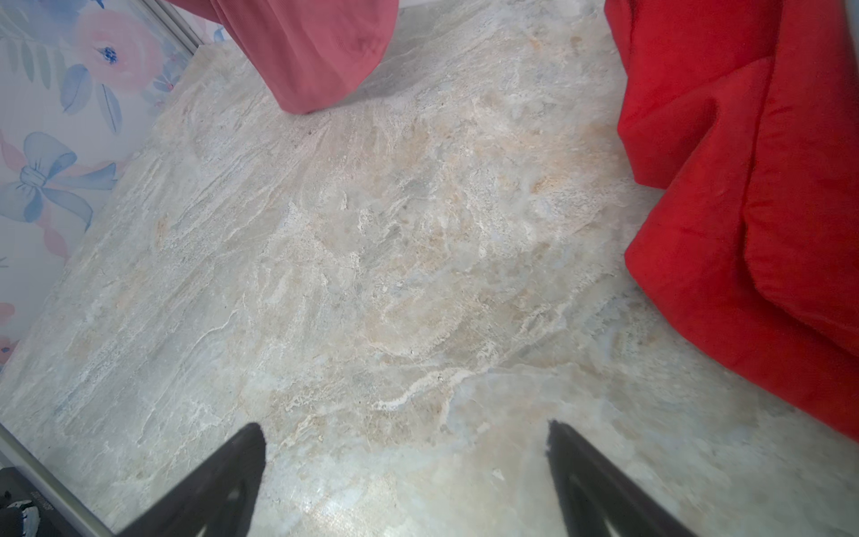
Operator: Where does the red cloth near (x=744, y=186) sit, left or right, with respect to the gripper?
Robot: Right
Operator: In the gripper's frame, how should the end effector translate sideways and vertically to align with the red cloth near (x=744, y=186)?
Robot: Right by 21.5 cm, then up by 4.5 cm
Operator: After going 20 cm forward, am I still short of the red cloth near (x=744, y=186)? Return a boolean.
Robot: False
